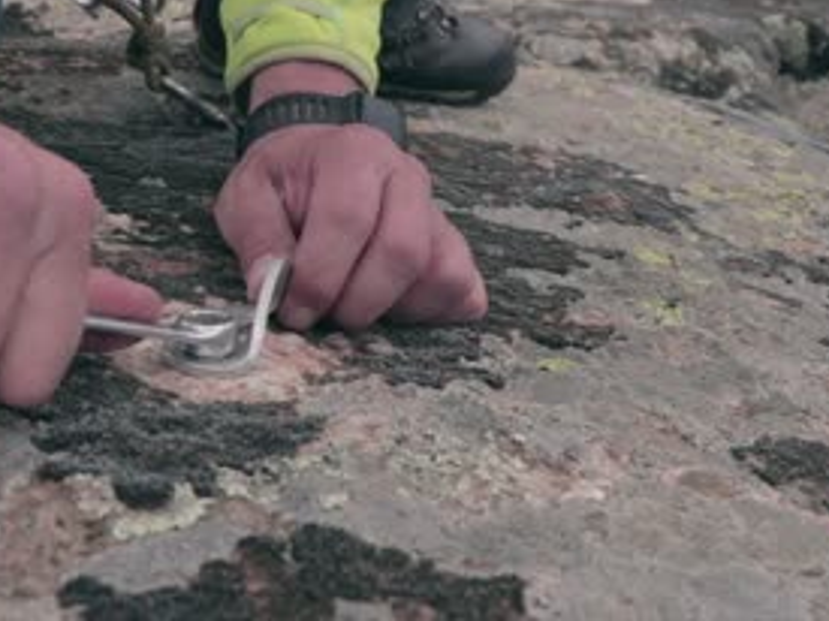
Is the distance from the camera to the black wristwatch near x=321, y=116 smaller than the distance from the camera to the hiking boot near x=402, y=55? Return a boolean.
True

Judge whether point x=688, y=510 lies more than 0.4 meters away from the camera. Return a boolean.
True

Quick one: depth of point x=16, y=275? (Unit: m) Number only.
0.854

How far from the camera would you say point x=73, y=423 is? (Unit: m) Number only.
0.928

